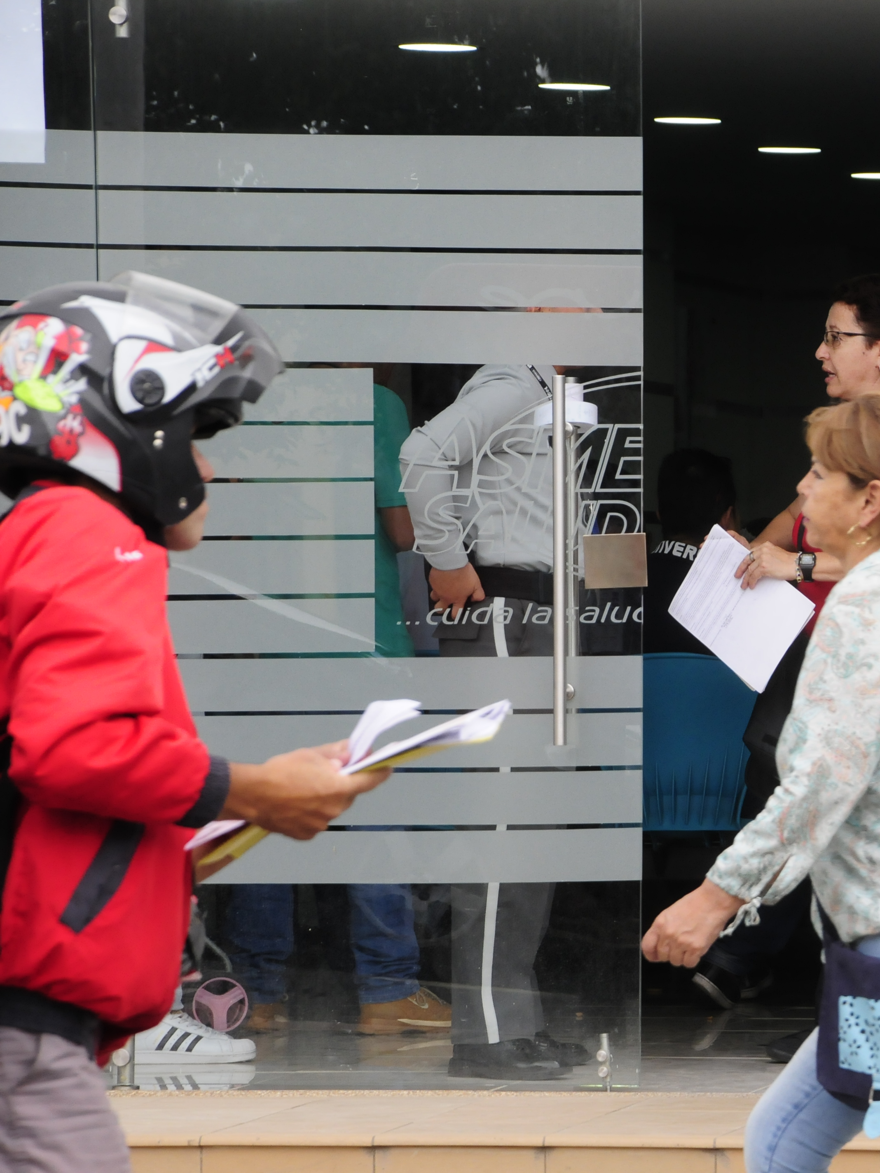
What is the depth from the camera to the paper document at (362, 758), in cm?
790.0
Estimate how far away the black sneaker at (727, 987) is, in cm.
1790.0
